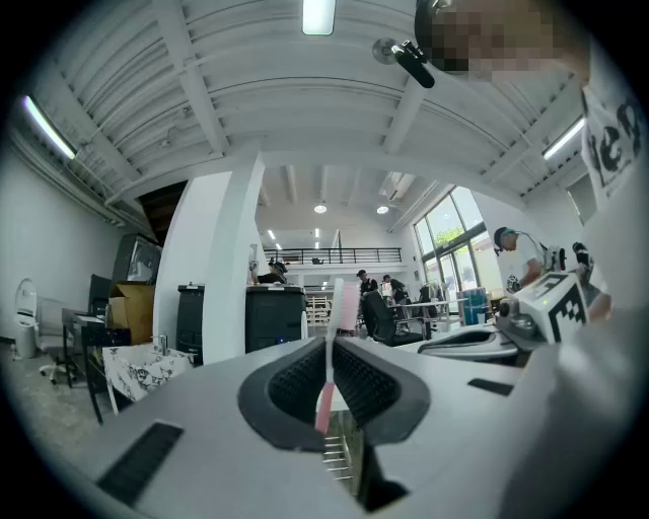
Q: What distance separates the spot at pixel (268, 344) from the camera?
a. 109 cm b. 158 cm
A: a. 109 cm
Q: Distance of the spot at pixel (433, 241) from camera < 200 cm?
a. No b. Yes
A: a. No
Q: How far off is the spot at pixel (262, 322) from whoever took this picture?
a. 184 cm b. 113 cm
A: b. 113 cm
Q: Taking depth into account, what's the distance between the spot at pixel (210, 198) and the spot at pixel (455, 348)?
a. 1127 cm b. 2438 cm c. 241 cm d. 521 cm
A: c. 241 cm
Q: Tell me the distance from the viewpoint to the spot at pixel (455, 348).
a. 11 cm b. 20 cm c. 6 cm d. 35 cm
A: a. 11 cm
